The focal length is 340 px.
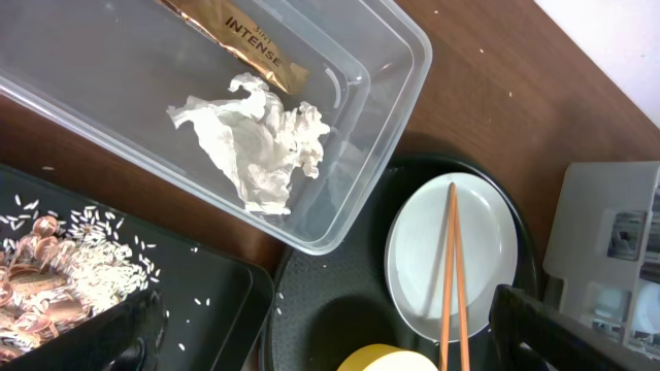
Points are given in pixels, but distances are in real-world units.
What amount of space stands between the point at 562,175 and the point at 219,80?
0.487 meters

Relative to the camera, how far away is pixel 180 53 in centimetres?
27.3

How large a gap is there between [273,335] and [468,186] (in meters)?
0.267

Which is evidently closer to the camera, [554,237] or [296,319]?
[296,319]

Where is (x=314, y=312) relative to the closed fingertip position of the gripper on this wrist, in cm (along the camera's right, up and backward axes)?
(-1.5, -8.8, -22.6)

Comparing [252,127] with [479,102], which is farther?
[479,102]

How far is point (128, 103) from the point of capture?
259 millimetres

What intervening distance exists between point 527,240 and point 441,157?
0.170 meters

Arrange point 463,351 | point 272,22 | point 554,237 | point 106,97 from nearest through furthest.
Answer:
1. point 106,97
2. point 272,22
3. point 463,351
4. point 554,237

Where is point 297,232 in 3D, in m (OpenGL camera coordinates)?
(-0.023, -0.032, -0.231)

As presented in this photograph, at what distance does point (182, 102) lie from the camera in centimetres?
27.3

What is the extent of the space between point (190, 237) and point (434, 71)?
0.318m

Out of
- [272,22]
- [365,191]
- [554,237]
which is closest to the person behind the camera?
[365,191]

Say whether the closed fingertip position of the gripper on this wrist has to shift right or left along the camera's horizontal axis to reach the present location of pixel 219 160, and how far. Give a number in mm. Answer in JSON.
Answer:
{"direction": "left", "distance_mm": 84}

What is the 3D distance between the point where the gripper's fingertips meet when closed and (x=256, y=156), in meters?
0.187

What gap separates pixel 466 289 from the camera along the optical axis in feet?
1.299

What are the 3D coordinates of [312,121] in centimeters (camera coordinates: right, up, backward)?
(-1.6, 5.7, -29.2)

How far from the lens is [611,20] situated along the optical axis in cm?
44.8

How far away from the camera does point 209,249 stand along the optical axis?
0.279 m

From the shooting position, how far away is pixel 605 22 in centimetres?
45.2

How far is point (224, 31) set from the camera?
10.40 inches

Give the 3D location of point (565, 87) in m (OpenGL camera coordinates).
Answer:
(0.349, 0.148, -0.493)

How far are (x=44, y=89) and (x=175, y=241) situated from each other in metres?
0.144

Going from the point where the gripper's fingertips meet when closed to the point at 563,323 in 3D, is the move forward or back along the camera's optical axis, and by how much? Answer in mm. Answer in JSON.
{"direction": "back", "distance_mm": 23}

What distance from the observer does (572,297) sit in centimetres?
41.9

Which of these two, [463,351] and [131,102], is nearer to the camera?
[131,102]

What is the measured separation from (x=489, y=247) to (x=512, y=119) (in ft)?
0.575
